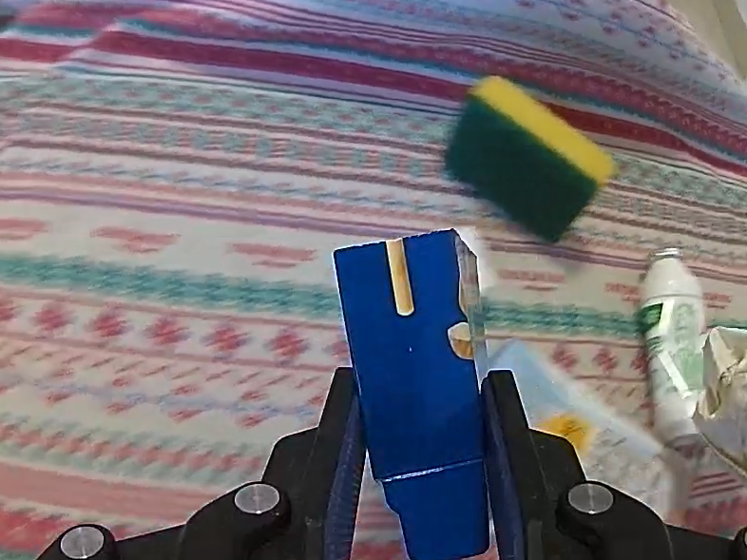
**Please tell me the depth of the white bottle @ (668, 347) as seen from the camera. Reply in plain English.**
Relative to the camera, the white bottle @ (668, 347) sits at a depth of 29.8 centimeters.

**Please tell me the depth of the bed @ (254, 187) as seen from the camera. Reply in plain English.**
Relative to the camera, the bed @ (254, 187) sits at a depth of 30.1 centimeters.

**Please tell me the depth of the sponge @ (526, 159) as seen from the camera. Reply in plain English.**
Relative to the camera, the sponge @ (526, 159) sits at a depth of 31.1 centimeters.

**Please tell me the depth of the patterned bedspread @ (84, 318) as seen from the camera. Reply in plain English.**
Relative to the camera, the patterned bedspread @ (84, 318) sits at a depth of 23.2 centimeters.

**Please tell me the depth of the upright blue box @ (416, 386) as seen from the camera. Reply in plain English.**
Relative to the camera, the upright blue box @ (416, 386) sits at a depth of 11.5 centimeters.

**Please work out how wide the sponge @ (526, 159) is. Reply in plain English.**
To fit around the sponge @ (526, 159), the fingers should spread 8.5 centimeters.

